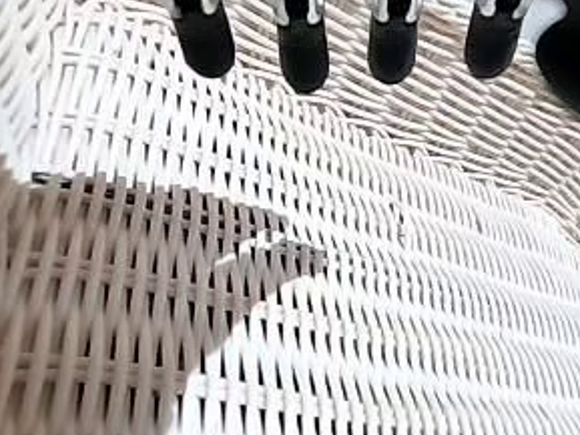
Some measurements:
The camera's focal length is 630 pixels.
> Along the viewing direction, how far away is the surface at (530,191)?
around 31.6 cm
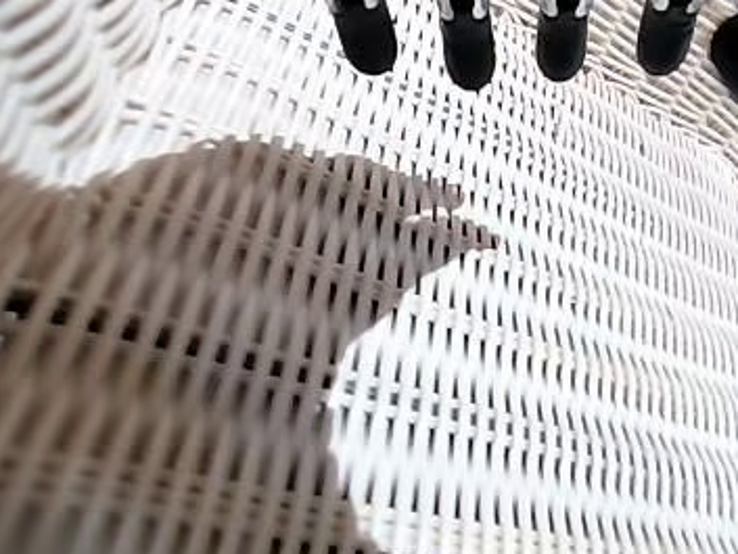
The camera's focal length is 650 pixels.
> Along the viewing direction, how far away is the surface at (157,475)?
around 12.4 cm
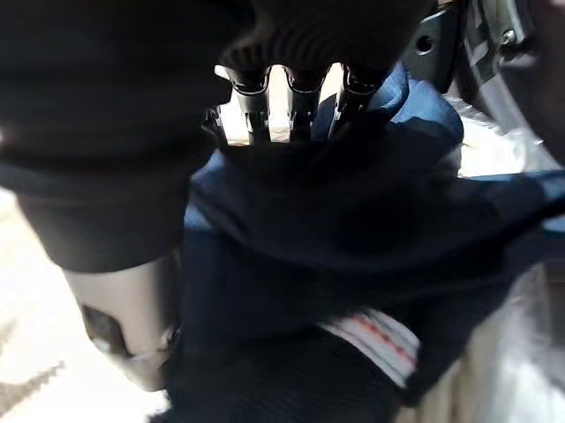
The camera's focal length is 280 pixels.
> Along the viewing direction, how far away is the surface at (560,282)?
around 11.9 cm
